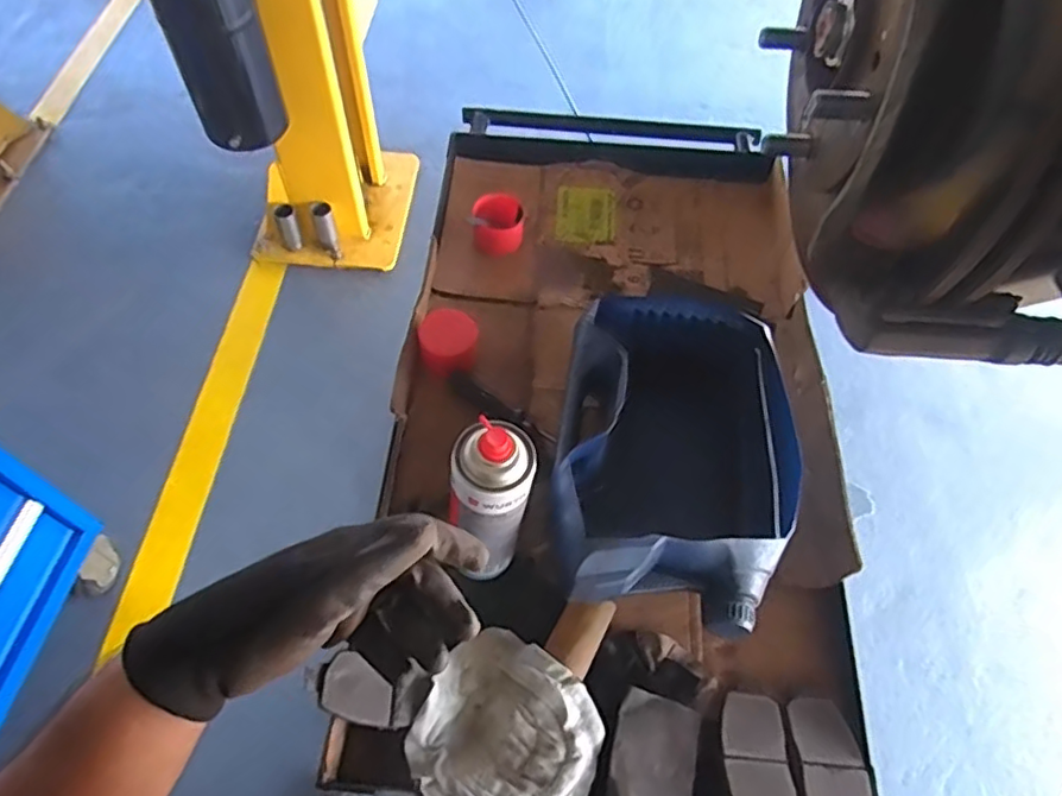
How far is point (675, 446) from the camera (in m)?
0.629
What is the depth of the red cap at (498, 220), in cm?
88.1
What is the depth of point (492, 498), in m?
0.562
